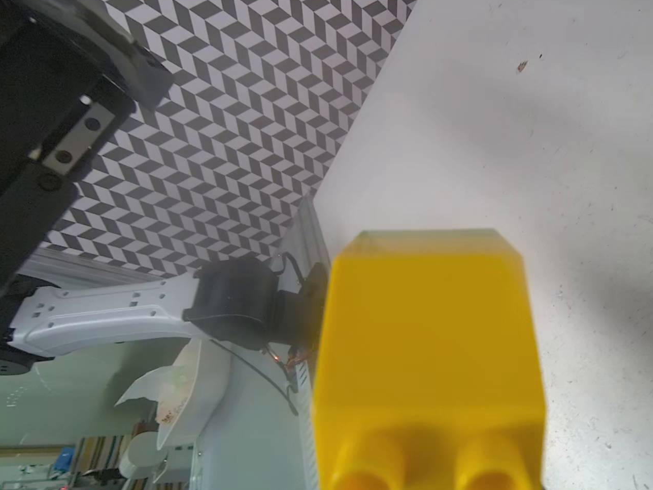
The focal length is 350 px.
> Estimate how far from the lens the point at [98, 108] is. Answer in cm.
20.1 cm
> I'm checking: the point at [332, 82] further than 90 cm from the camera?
No
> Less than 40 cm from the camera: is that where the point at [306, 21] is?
No
